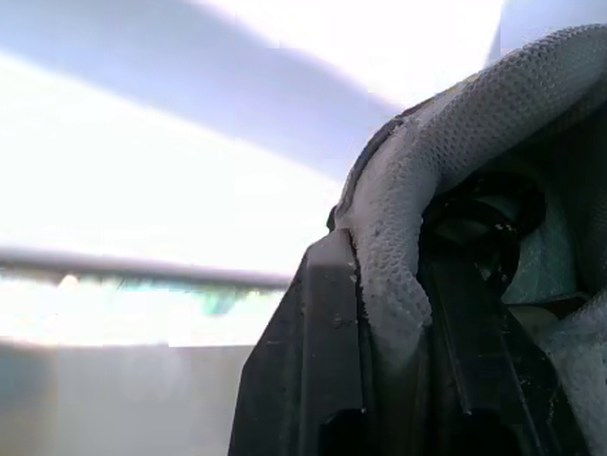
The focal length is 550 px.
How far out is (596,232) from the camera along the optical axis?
0.295 feet

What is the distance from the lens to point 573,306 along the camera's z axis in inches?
3.56

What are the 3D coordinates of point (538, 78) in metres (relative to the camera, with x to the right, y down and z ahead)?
(0.033, -0.021, 0.074)

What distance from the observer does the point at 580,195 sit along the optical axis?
0.304 ft

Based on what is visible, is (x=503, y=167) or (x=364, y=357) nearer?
(x=364, y=357)

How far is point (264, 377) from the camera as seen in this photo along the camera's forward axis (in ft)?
0.21

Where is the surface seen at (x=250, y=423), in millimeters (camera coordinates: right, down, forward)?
(-6, 22, 62)

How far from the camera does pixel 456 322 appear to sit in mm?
70

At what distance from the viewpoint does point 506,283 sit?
98mm

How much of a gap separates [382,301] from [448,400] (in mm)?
15

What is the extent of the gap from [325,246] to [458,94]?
0.03 meters

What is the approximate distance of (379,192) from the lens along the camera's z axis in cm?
8.2

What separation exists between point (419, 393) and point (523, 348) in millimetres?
14

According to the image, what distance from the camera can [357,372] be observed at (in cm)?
6.5

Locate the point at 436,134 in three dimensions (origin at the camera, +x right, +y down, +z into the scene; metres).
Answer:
(0.019, -0.014, 0.078)

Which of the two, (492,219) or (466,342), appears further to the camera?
(492,219)

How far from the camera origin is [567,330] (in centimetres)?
8.2

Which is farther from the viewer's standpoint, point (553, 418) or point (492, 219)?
point (492, 219)

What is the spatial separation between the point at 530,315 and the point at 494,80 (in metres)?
0.04

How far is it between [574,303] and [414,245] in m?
0.03

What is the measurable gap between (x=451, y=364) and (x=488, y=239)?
42 mm
